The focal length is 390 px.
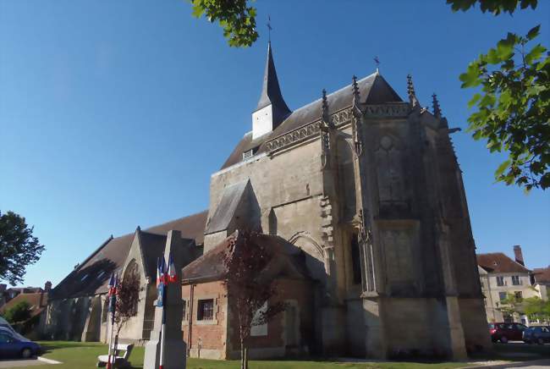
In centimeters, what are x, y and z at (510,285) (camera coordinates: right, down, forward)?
(2783, 1194, 4628)

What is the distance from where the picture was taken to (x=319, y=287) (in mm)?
19250

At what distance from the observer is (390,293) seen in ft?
57.8

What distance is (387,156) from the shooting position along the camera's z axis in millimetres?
19969

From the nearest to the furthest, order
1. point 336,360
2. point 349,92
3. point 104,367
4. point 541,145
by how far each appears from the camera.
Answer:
point 541,145 → point 104,367 → point 336,360 → point 349,92

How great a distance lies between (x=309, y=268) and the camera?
20281 mm

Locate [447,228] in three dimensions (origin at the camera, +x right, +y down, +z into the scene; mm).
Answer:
(7991, 2022, 18188)

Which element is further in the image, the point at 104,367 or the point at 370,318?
the point at 370,318

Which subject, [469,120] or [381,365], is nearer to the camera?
[469,120]

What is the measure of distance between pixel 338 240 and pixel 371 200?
2.59 m

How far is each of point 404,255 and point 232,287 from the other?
963 cm

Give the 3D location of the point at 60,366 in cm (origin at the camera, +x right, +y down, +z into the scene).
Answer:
(-750, 635, 1370)

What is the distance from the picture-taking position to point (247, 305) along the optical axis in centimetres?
1153

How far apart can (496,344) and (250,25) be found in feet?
87.8

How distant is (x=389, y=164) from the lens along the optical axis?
65.1 feet

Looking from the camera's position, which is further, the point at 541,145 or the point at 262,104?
the point at 262,104

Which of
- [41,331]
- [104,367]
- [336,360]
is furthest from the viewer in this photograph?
[41,331]

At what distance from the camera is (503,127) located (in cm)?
457

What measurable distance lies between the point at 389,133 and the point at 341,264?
7.17 metres

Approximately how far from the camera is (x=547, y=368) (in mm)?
12586

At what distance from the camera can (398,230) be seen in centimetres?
1859

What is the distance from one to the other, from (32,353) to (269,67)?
82.4ft

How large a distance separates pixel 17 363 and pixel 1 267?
79.5 feet
